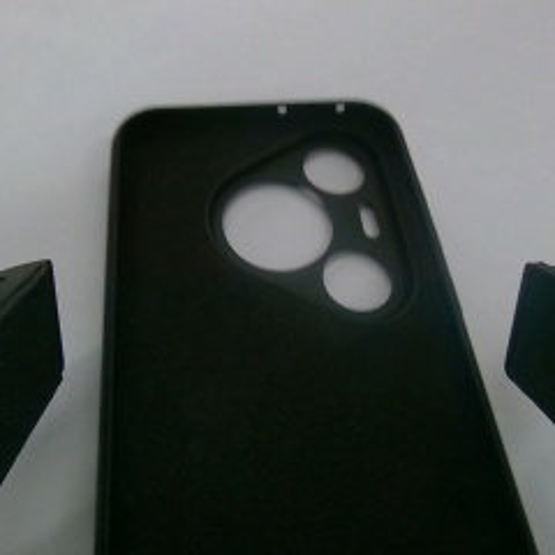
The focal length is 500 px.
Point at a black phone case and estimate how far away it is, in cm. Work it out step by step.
Position in the image: (301, 440)
Edge pixels: (107, 328), (463, 328)
Size in pixels = 463 − 107 = 356 px
True size ≈ 8.3 cm
Distance from the camera = focal length × true size ÷ size in pixels = 500 × 8.3 ÷ 356 = 11.7 cm
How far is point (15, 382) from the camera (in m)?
0.076
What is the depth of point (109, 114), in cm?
15.5
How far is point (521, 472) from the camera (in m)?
0.107
